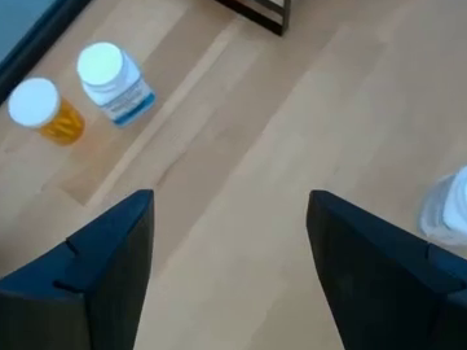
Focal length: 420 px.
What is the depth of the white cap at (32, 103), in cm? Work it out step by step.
Actual size ≈ 4.4 cm
Edges: (16, 120), (53, 84)
Size in the image = √((53 − 16)² + (120 − 84)²) = 52 px
Depth = focal length × actual size / size in the image = 420 × 4.4 / 52 = 35.5 cm
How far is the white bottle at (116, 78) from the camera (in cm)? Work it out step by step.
Actual size ≈ 4.6 cm
Edges: (91, 98), (134, 65)
Size in the image = √((134 − 91)² + (98 − 65)²) = 54 px
Depth = focal length × actual size / size in the image = 420 × 4.6 / 54 = 35.8 cm
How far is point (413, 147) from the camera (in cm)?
36.4
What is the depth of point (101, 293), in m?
0.067
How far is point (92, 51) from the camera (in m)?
0.345
